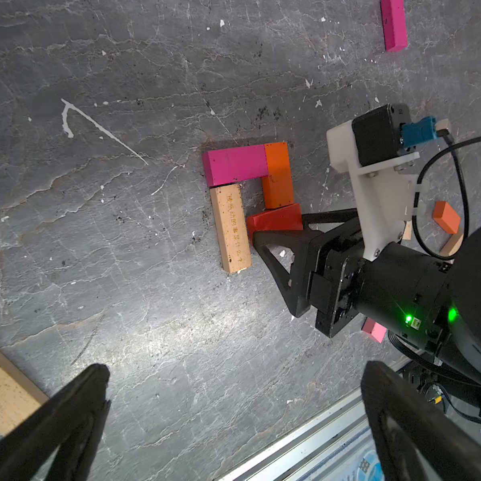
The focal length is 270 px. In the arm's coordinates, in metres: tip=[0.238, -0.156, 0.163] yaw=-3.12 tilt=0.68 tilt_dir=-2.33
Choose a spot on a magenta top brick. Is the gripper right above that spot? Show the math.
Magenta top brick: at (236, 164)
Going straight down, the gripper lands at: (148, 293)
Offset right in the image ~ 0.074 m
Offset up in the image ~ 0.105 m
Image right, in the arm's axes = (cos(yaw), sin(yaw)) = (cos(-3.12), sin(-3.12)) = (-1.000, -0.022)
Image up, in the arm's axes = (-sin(yaw), cos(yaw)) = (0.022, -1.000)
Move = offset right * image right + offset up * image up = 0.074 * (-1.000, -0.022) + 0.105 * (0.022, -1.000) = (-0.072, -0.107) m
New position = tip + move = (0.238, -0.156) + (-0.072, -0.107) = (0.166, -0.263) m
Length of the move = sqrt((-0.072)**2 + (-0.107)**2) = 0.129 m
Lined up (within 0.02 m)? 0.129 >= 0.02, so no
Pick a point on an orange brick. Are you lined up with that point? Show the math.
Orange brick: at (276, 184)
Going straight down, the gripper lands at: (148, 293)
Offset right in the image ~ 0.121 m
Offset up in the image ~ 0.091 m
Image right, in the arm's axes = (cos(yaw), sin(yaw)) = (cos(-3.12), sin(-3.12)) = (-1.000, -0.022)
Image up, in the arm's axes = (-sin(yaw), cos(yaw)) = (0.022, -1.000)
Move = offset right * image right + offset up * image up = 0.121 * (-1.000, -0.022) + 0.091 * (0.022, -1.000) = (-0.119, -0.094) m
New position = tip + move = (0.238, -0.156) + (-0.119, -0.094) = (0.119, -0.250) m
Length of the move = sqrt((-0.119)**2 + (-0.094)**2) = 0.152 m
Lined up (within 0.02 m)? 0.152 >= 0.02, so no
